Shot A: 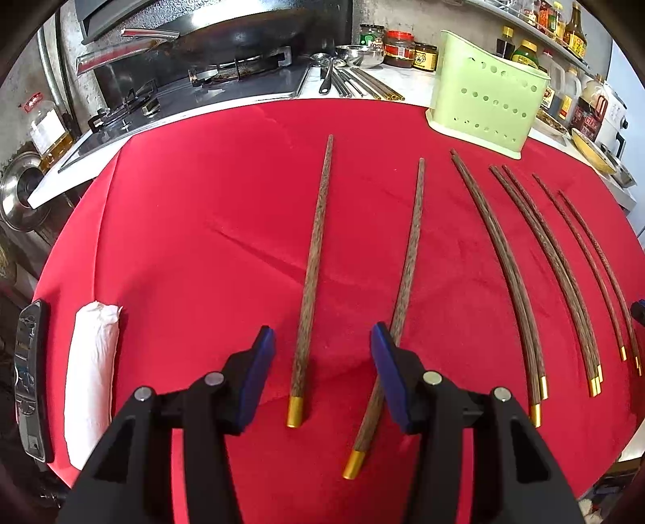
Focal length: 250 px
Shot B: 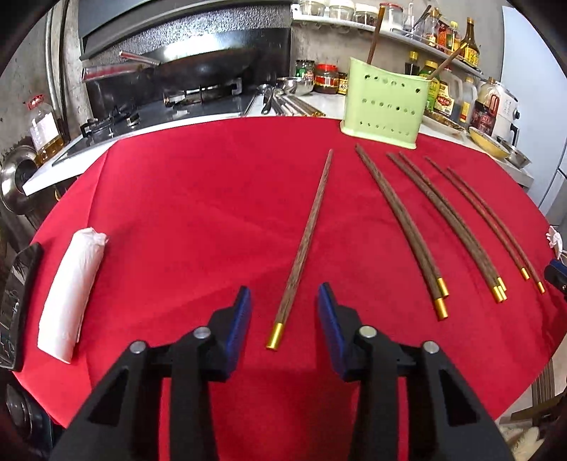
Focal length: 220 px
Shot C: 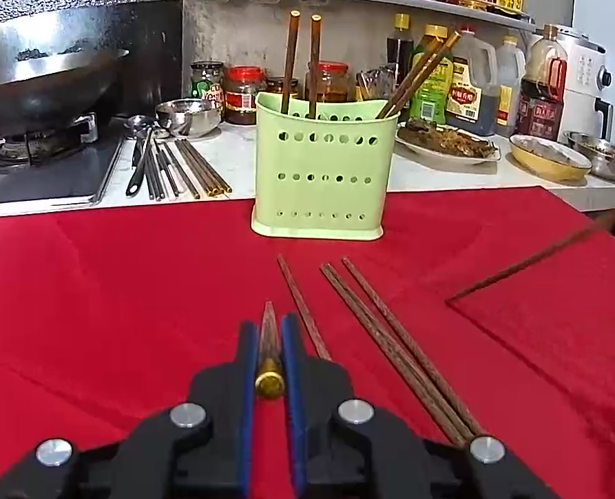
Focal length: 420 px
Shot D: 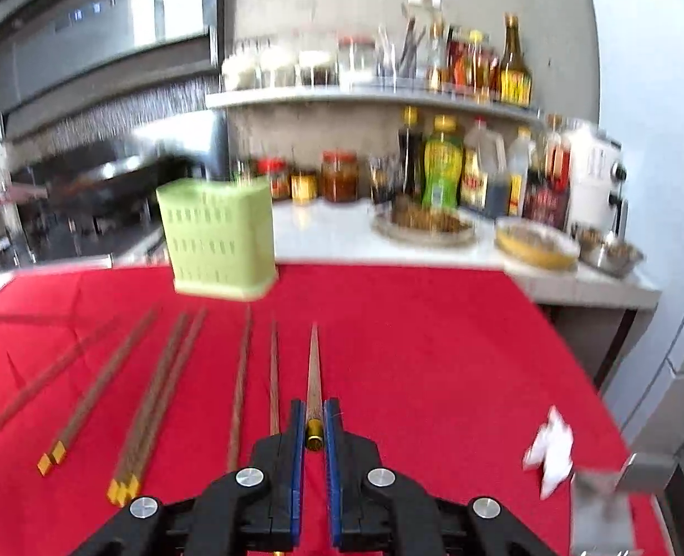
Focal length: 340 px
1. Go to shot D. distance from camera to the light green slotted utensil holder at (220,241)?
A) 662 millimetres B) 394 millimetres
B) 394 millimetres
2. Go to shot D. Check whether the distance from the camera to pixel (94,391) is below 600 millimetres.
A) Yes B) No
A) Yes
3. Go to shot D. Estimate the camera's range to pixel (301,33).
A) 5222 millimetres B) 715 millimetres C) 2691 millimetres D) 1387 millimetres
B) 715 millimetres
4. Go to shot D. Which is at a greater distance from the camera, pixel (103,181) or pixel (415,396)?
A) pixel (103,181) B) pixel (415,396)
A) pixel (103,181)
